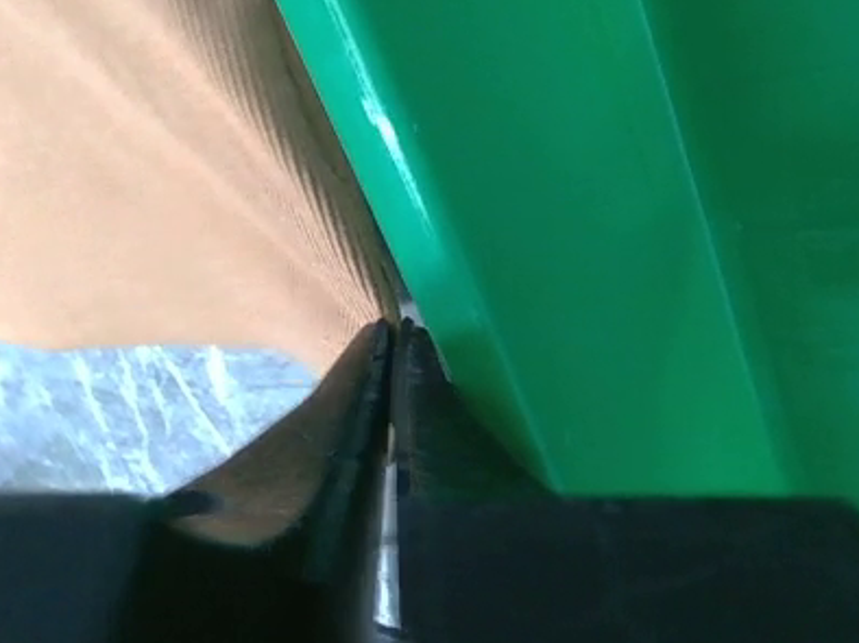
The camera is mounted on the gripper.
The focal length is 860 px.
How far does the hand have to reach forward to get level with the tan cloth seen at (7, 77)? 0.106 m
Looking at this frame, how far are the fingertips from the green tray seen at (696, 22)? 0.072 m
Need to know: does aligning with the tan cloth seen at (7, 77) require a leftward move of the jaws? yep
